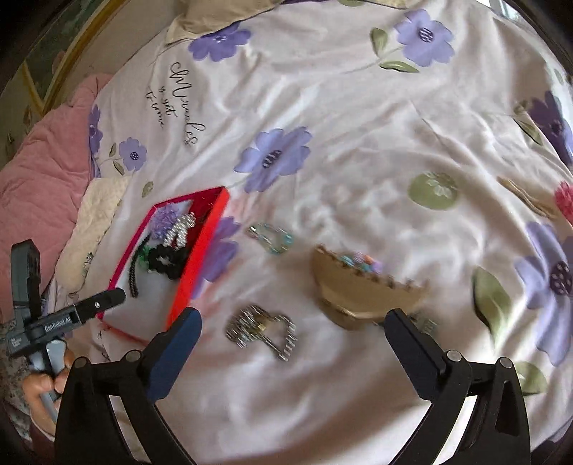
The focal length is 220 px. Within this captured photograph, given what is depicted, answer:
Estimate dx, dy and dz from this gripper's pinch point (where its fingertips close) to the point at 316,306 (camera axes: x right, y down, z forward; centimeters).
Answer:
(2.3, 2.3, 7.6)

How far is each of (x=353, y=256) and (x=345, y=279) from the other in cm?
4.7

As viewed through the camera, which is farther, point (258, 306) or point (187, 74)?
point (187, 74)

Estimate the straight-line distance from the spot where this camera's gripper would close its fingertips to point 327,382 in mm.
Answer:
81

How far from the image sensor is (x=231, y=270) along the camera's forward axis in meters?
0.279

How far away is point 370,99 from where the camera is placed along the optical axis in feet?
1.201

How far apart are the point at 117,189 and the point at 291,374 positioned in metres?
0.781

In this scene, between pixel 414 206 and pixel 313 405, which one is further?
pixel 414 206

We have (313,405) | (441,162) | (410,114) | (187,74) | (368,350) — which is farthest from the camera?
(187,74)

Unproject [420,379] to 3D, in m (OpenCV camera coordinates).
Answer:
(0.051, 0.053, 0.064)

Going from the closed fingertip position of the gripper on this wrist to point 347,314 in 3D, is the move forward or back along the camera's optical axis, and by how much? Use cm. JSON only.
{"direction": "forward", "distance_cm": 3.0}

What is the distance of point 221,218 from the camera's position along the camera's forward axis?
370 millimetres

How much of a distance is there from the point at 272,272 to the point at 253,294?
0.113 ft

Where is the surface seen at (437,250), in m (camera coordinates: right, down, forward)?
(0.149, 0.006, 0.190)

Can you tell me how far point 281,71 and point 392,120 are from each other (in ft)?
0.896

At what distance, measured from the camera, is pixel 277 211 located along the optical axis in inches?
12.63

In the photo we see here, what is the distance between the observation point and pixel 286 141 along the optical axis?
1.312ft

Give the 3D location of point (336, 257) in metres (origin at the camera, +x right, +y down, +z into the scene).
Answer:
(0.042, 0.012, 0.202)

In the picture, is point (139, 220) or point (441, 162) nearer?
point (441, 162)

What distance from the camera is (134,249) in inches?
14.83

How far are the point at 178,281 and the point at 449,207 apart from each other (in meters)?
0.377

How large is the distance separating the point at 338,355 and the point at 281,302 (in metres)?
0.082

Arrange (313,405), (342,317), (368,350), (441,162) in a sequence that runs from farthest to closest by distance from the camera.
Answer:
(441,162), (342,317), (368,350), (313,405)

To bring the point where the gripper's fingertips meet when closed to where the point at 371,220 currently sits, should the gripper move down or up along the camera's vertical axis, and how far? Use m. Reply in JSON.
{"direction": "up", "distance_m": 0.065}

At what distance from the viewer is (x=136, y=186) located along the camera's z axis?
55.9cm

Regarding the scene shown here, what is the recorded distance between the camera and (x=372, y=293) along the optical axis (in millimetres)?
165

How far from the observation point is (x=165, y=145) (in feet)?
1.717
